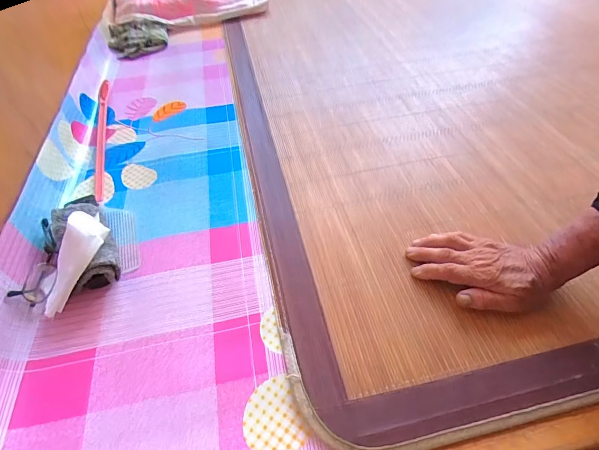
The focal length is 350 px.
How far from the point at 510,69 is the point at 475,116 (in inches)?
7.87

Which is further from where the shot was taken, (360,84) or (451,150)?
(360,84)

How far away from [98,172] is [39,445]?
0.40 m

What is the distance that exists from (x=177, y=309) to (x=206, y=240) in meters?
0.10

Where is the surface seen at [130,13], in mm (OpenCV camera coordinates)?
(-478, -599, 995)

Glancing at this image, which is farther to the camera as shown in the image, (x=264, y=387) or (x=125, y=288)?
(x=125, y=288)

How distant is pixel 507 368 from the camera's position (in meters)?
0.35

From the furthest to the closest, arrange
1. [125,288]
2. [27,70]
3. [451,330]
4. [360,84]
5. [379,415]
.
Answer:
[360,84], [27,70], [125,288], [451,330], [379,415]

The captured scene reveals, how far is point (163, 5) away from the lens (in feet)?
3.28

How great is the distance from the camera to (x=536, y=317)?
1.265 ft

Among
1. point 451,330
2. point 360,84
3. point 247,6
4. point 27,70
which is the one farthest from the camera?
point 247,6

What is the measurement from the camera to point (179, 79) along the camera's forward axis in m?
0.78

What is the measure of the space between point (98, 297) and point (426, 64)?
2.539 feet

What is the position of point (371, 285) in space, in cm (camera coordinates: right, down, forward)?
(8.7, 7.2, 42.1)

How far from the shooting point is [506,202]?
0.50 meters

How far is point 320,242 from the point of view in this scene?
47.2 centimetres

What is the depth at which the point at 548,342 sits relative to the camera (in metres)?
0.37

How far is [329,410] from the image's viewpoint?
337 mm

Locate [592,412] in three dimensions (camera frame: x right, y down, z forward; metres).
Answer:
(0.276, 0.176, 0.330)

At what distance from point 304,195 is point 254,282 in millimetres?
164

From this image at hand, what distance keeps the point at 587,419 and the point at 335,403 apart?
0.23 metres

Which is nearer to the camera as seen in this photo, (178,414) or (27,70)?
(178,414)

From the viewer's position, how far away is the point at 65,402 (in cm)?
35.6
